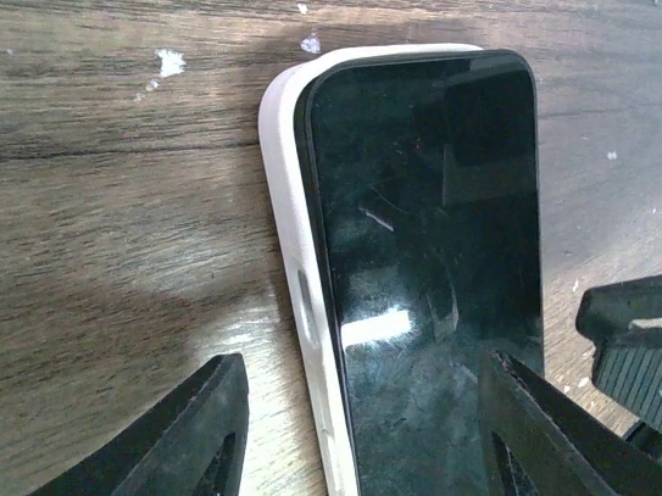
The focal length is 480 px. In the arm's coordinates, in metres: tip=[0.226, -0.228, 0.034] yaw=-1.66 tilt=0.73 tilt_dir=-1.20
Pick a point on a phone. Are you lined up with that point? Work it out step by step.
Phone: at (399, 148)
Where the gripper would land if it went straight down: (317, 354)
Error right in the picture ≈ 0.021 m
Error up in the picture ≈ 0.046 m
Picture right, in the arm's axes = (cos(yaw), sin(yaw)) = (cos(-1.66), sin(-1.66)) = (-0.089, -0.996)
Picture up, in the arm's axes = (-sin(yaw), cos(yaw)) = (0.996, -0.089)
Move = error right * picture right + error up * picture up = 0.021 * (-0.089, -0.996) + 0.046 * (0.996, -0.089) = (0.044, -0.025) m
Goal = tip + move = (0.226, -0.228) + (0.044, -0.025) = (0.270, -0.253) m
Distance to move = sqrt(0.044^2 + (-0.025)^2) = 0.051 m
Lined up (within 0.02 m)? 0.051 >= 0.02, so no
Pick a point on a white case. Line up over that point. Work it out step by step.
White case: at (279, 99)
Where the gripper would land if it went straight down: (317, 354)
Error right in the picture ≈ -0.007 m
Error up in the picture ≈ 0.057 m
Picture right, in the arm's axes = (cos(yaw), sin(yaw)) = (cos(-1.66), sin(-1.66)) = (-0.089, -0.996)
Picture up, in the arm's axes = (-sin(yaw), cos(yaw)) = (0.996, -0.089)
Move = error right * picture right + error up * picture up = -0.007 * (-0.089, -0.996) + 0.057 * (0.996, -0.089) = (0.057, 0.002) m
Goal = tip + move = (0.226, -0.228) + (0.057, 0.002) = (0.283, -0.226) m
Distance to move = sqrt(0.057^2 + 0.002^2) = 0.057 m
Lined up to begin with (within 0.02 m)? 0.057 >= 0.02, so no
